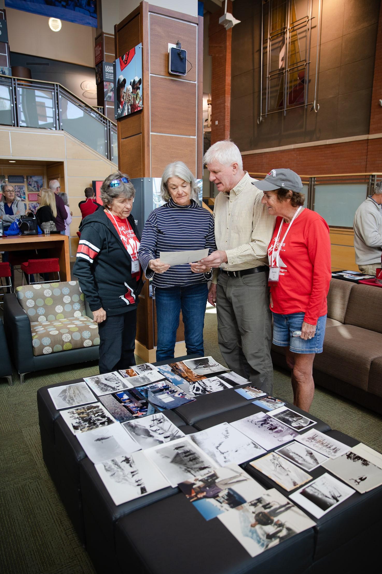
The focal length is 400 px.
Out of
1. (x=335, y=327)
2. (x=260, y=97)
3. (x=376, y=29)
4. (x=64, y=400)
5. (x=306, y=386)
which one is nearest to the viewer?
(x=64, y=400)

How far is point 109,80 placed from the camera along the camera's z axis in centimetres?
1152

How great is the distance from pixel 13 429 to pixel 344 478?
220cm

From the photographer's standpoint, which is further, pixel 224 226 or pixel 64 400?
pixel 224 226

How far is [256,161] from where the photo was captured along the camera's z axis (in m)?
11.5

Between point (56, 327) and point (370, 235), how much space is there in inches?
124

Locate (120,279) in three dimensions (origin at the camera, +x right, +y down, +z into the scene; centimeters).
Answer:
(-46, -5, 259)

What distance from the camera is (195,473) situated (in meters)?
1.42

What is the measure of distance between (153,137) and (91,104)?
530 inches

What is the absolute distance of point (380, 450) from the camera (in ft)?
7.91

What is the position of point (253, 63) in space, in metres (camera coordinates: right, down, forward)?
(1.76, -6.29, 11.36)

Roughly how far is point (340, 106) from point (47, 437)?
9649 millimetres

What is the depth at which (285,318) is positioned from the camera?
7.62ft

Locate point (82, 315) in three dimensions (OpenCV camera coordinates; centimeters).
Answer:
(-109, 29, 400)

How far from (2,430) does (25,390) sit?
61cm

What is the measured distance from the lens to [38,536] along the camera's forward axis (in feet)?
5.95

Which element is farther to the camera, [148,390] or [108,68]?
[108,68]

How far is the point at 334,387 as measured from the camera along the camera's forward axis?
3.14 m

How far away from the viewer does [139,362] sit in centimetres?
382

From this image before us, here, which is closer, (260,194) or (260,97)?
(260,194)

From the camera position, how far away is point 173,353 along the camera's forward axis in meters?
2.74

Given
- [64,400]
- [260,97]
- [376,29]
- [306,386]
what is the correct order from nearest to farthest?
[64,400]
[306,386]
[376,29]
[260,97]

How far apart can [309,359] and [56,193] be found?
6664 millimetres
